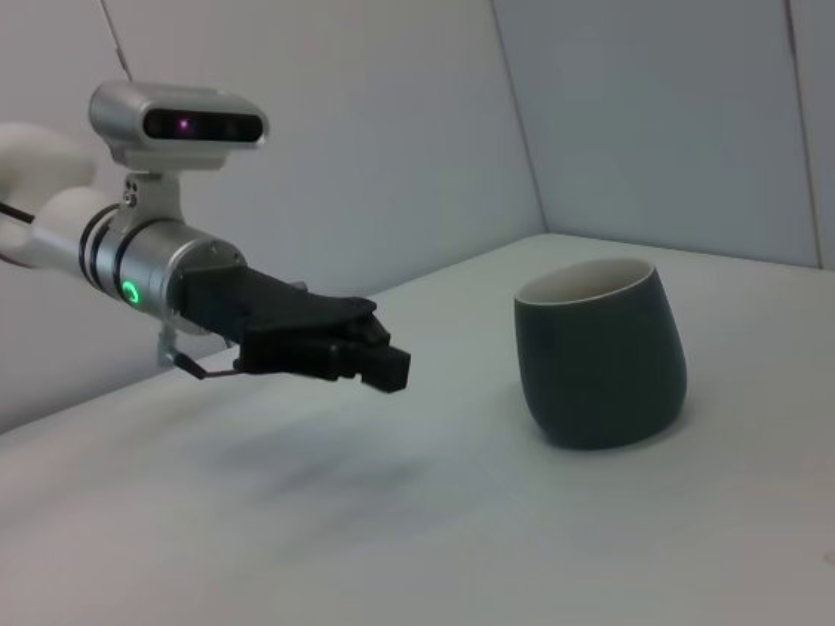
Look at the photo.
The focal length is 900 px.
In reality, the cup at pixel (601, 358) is 9 centimeters wide.
